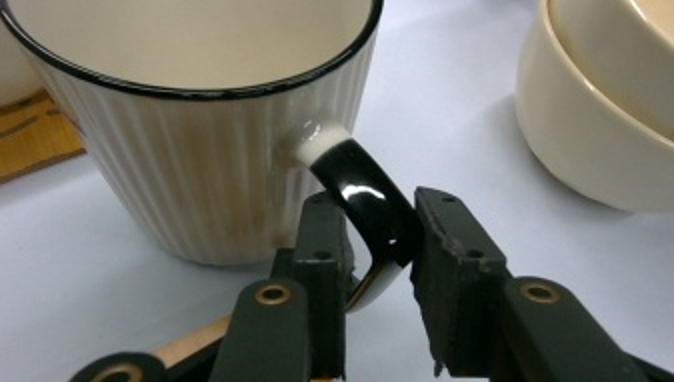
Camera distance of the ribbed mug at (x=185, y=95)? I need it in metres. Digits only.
0.073
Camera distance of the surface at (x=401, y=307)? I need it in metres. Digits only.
0.166
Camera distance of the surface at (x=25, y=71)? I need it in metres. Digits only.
0.159
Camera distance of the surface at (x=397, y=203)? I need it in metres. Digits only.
0.091
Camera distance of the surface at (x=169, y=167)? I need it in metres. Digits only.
0.108
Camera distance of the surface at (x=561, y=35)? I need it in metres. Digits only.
0.158
